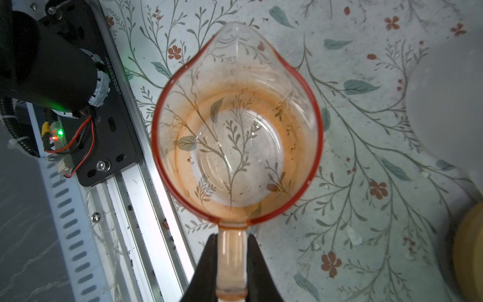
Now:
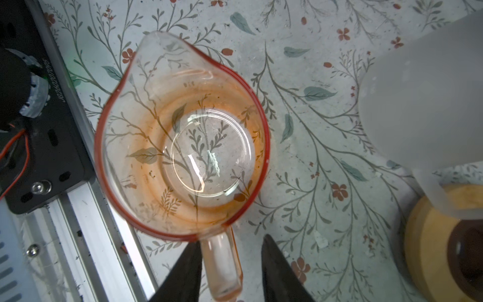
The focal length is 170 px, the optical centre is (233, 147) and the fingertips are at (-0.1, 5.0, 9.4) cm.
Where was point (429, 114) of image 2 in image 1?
out of view
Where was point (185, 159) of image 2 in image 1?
[221, 148]
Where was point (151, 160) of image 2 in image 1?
[191, 148]
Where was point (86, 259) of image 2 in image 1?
[135, 229]
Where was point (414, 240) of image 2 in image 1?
[467, 247]
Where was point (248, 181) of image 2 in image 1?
[281, 172]
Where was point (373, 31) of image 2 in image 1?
[429, 18]
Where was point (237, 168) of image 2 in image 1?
[271, 159]
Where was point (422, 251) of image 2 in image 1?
[476, 260]
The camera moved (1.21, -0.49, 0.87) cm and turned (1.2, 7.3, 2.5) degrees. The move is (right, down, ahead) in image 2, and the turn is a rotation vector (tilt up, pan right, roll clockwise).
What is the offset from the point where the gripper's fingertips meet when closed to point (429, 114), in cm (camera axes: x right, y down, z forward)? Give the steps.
In image 1: out of view, so can't triangulate
Estimated depth ≈ 10.8 cm
Right of the camera ≈ 12.6 cm
Down from the camera ≈ -1.9 cm
Offset = (right, down, depth) - fingertips = (12.6, -1.9, 10.8) - (-0.1, 5.0, 9.4) = (12.7, -6.9, 1.4) cm
Between the fingers? no
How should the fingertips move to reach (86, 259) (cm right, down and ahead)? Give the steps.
In image 1: (135, 229)
Lens distortion: small
With the camera's turn undone = (135, 229) rotated by (-1.2, -7.3, -2.5) degrees = (107, 246)
Disparity in x = 107 - 86 = 21 px
Pixels from centre = 107 - 233 = -126 px
Depth = (focal length × move right - pixels from centre × move ahead) / disparity = (170 × 1.21 - (-126) × 0.87) / 21 = (205.7 - (-109.62)) / 21 = 315.32 / 21 = 15.0 cm
Right of the camera ≈ -13.0 cm
Down from the camera ≈ 9.3 cm
Offset = (right, down, depth) - fingertips = (-13.0, 9.3, 15.0) - (-0.1, 5.0, 9.4) = (-12.9, 4.3, 5.6) cm
Between the fingers? no
